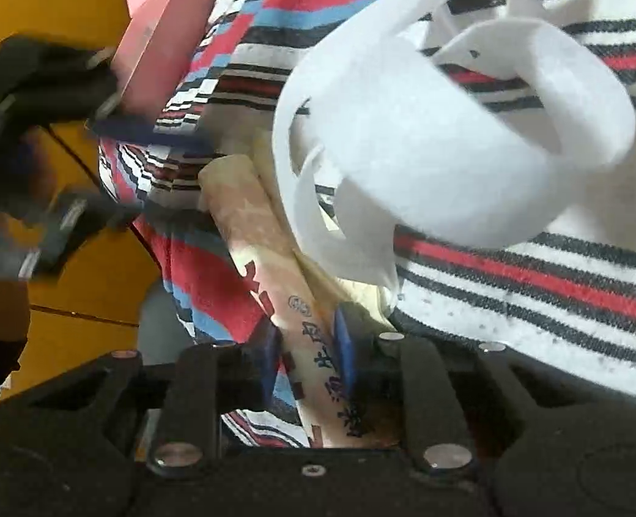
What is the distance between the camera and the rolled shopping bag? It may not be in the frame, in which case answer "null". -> 0.157 m
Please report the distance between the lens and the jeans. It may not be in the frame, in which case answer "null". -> null
